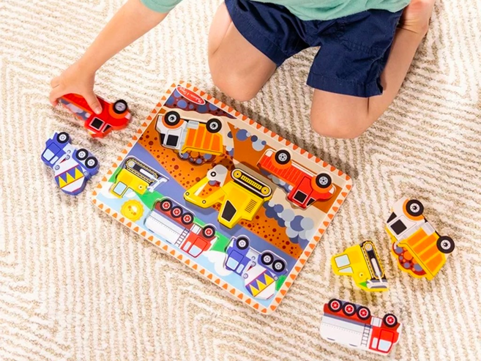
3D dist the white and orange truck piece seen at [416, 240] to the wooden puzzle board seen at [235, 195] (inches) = 10.5
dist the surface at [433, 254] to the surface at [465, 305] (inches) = 3.4
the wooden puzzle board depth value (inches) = 46.5
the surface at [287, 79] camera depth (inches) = 48.5
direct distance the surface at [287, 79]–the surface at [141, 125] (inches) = 9.2
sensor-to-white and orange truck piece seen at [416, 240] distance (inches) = 44.8
